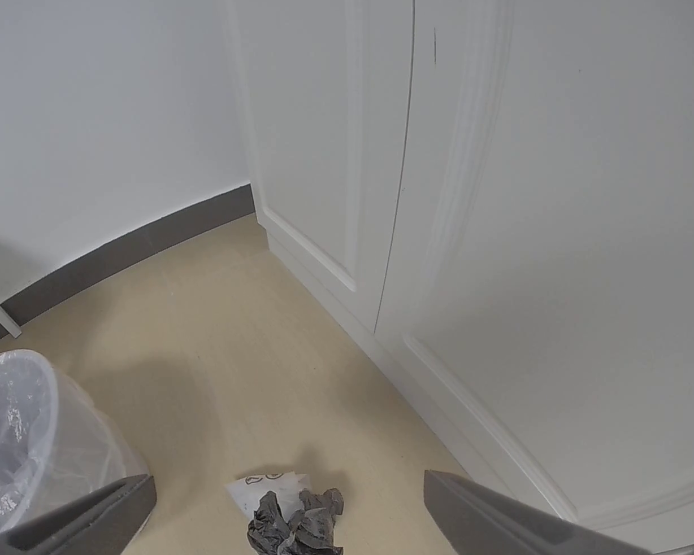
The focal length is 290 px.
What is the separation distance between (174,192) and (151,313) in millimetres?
330

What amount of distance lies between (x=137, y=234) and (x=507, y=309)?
81.4cm

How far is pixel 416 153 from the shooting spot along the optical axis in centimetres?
24.8

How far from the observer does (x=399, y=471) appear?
364mm

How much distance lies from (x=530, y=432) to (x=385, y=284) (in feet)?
0.74

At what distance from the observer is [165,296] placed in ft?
1.96

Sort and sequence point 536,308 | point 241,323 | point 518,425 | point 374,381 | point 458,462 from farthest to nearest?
point 241,323
point 374,381
point 458,462
point 518,425
point 536,308

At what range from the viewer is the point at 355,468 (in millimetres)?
363

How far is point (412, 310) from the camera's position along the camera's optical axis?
1.106ft

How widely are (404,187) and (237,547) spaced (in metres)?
0.47

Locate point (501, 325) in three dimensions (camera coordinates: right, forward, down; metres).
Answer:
(0.134, 0.242, 0.037)

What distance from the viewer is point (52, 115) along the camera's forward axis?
389 millimetres

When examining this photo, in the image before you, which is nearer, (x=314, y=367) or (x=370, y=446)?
(x=370, y=446)

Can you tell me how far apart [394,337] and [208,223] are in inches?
25.75

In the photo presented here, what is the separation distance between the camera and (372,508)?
1.052 ft

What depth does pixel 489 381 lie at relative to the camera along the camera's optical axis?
272mm

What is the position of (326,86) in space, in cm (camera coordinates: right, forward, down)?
(-1.4, 29.4, -20.5)

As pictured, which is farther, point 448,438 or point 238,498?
point 448,438

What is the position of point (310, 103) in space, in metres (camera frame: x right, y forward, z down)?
(-0.035, 0.327, -0.206)

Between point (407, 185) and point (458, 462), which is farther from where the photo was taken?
point (458, 462)

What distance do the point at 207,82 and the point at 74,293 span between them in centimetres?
65.4

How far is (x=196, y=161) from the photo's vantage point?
0.68 meters

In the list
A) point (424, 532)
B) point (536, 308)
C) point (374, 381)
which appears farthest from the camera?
point (374, 381)
